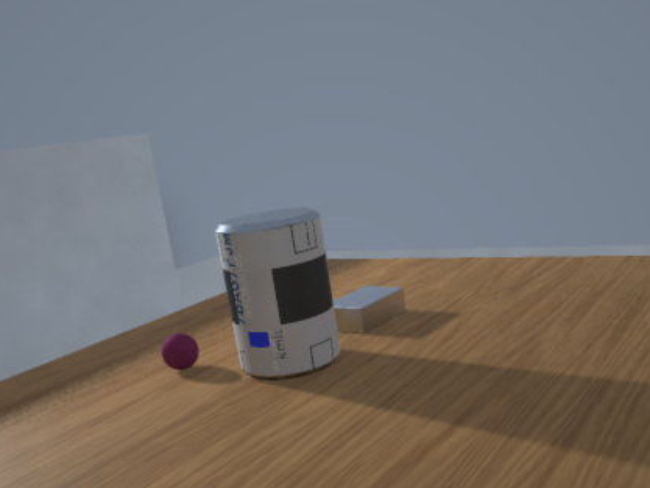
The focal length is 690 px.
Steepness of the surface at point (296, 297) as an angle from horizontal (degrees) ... 90°
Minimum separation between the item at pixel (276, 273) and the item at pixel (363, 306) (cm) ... 3.4 cm
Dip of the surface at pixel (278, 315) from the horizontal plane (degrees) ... 90°
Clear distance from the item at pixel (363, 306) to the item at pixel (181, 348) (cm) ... 10.7 cm
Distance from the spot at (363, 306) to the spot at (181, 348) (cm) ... 14.6 cm
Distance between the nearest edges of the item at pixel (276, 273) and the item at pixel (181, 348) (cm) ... 3.8 cm
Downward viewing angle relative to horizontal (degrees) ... 9°
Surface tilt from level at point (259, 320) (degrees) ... 90°
